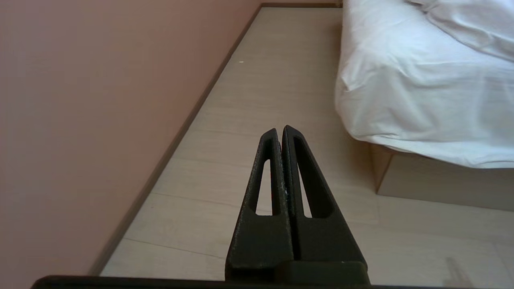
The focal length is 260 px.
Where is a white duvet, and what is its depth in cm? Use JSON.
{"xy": [425, 89], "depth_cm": 63.3}
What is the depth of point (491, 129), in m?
0.658
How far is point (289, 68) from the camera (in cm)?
174.0
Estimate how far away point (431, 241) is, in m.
0.852
